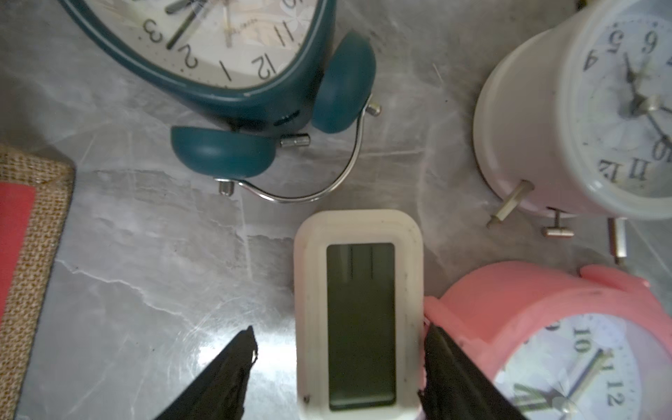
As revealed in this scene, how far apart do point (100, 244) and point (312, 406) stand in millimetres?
128

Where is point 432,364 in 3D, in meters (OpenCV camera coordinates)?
(0.034, 0.050, 0.082)

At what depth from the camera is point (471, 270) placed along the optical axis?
0.423ft

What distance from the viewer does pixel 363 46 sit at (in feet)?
0.280

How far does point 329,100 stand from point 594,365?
6.18 inches

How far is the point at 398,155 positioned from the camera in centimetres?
12.6

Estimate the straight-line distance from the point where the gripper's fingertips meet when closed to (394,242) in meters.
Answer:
0.045

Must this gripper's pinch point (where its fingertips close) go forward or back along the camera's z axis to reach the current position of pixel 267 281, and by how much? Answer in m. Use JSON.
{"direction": "forward", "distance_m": 0.029}

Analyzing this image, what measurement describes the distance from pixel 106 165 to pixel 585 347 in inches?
9.54

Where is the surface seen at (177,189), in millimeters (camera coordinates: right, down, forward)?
(-81, -9, 122)

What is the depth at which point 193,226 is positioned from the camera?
4.82 inches

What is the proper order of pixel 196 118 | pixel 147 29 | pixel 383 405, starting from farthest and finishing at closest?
pixel 196 118, pixel 383 405, pixel 147 29

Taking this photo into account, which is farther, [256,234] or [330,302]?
[256,234]

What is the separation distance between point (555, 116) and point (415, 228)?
6.0cm

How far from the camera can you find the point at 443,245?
128mm

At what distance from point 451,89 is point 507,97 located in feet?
0.097

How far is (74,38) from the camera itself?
11.8cm

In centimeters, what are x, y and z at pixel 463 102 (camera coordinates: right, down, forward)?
(7.0, -5.4, 12.7)

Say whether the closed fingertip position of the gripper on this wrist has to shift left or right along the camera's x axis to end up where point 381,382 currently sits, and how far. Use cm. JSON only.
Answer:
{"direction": "right", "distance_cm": 1.9}

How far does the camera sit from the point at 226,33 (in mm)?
80

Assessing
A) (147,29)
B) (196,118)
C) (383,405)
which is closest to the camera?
(147,29)

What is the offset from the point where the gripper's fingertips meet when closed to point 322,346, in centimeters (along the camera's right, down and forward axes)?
(-0.5, 0.1, 0.0)

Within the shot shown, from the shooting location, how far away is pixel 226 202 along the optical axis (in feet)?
0.403

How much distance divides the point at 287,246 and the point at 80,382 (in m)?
0.125

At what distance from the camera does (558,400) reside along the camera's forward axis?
0.104 meters

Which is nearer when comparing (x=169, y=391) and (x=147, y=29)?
(x=147, y=29)

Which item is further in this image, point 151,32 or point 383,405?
point 383,405
